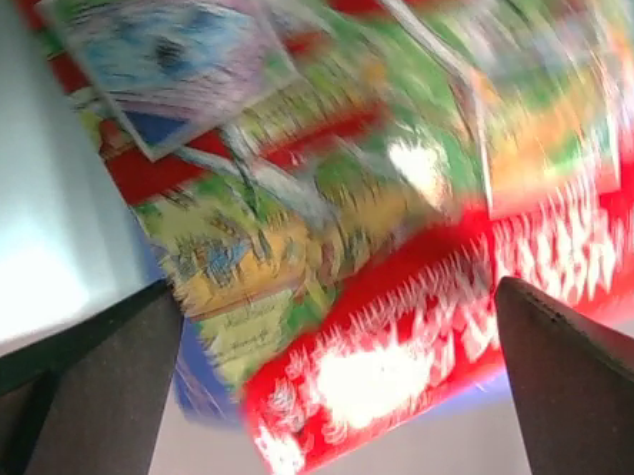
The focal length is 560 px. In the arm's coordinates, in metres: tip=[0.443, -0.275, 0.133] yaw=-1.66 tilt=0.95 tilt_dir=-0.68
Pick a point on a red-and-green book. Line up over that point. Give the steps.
Red-and-green book: pixel (413, 207)
Where the gripper would land: (337, 293)
Offset right in the picture ≈ 0.013 m
Offset up in the picture ≈ 0.023 m
Picture right, in the arm's axes = (cos(yaw), sin(yaw)) = (cos(-1.66), sin(-1.66)) = (-0.089, -0.996)
Picture up, in the arm's axes = (-sin(yaw), cos(yaw)) = (0.996, -0.089)
Move = offset right × picture right + offset up × picture up = 0.013 × (-0.089, -0.996) + 0.023 × (0.996, -0.089) = (0.022, -0.015) m
Goal = tip + move = (0.443, -0.275) + (0.022, -0.015) = (0.465, -0.290) m
Distance to move = √(0.022² + (-0.015)²) = 0.027 m
Lined up already (within 0.02 m)? 0.027 ≥ 0.02, so no
